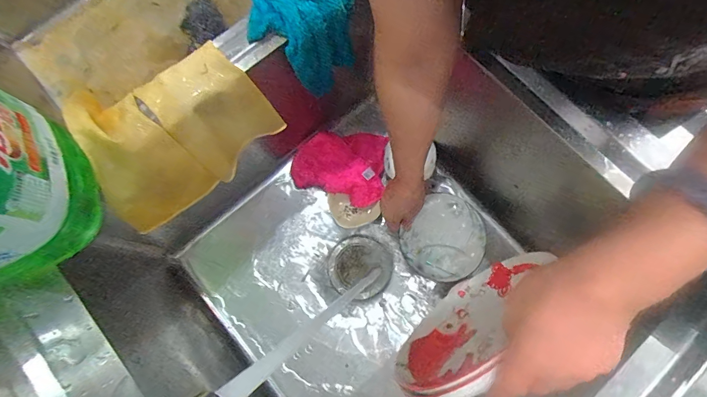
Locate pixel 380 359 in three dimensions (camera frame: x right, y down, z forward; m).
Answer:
(0.046, 0.267, 0.627)

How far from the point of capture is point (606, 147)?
1.389ft

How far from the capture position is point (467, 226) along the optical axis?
671mm

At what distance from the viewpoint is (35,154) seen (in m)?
0.321

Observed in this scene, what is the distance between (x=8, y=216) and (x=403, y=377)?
0.373 metres

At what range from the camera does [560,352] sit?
9.98 inches

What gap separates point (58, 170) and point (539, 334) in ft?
1.368

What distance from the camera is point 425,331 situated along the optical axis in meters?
0.464

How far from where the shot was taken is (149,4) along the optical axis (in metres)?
0.787

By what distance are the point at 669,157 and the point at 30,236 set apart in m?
0.616

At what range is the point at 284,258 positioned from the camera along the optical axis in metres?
0.677

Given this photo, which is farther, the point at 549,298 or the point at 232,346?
the point at 232,346

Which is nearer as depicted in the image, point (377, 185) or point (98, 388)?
point (98, 388)

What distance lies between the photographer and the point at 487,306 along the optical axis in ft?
1.456

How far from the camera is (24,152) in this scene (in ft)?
1.017

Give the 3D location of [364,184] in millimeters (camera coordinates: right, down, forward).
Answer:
(20, -26, 677)

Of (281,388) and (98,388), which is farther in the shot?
(281,388)

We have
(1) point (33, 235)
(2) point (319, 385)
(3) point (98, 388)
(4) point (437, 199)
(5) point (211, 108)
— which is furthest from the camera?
(4) point (437, 199)

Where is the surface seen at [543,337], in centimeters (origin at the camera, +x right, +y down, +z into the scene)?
(12.7, 9.3, 25.3)

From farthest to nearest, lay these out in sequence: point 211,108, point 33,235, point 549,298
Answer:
point 211,108, point 33,235, point 549,298

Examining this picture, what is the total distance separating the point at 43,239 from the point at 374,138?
52.3 centimetres

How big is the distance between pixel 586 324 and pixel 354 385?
45.6cm

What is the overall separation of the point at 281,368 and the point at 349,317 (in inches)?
5.51
